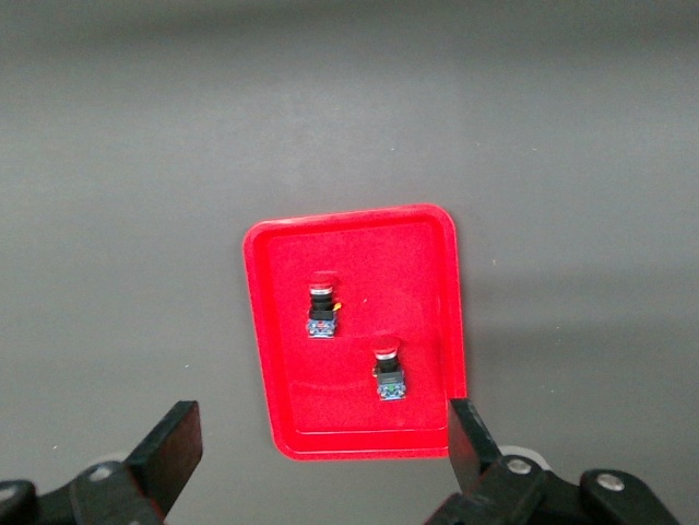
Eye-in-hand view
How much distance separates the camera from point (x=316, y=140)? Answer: roughly 52.9 cm
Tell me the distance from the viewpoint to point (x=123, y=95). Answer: roughly 54.8 cm
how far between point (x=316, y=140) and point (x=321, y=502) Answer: roughly 51.6 cm
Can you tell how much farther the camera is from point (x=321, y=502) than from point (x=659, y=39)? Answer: roughly 16.0 cm
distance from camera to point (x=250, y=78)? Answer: roughly 52.5 cm
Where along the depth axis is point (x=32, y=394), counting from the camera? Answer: roughly 65.1 cm
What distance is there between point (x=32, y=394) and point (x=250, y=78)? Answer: roughly 58.3 cm
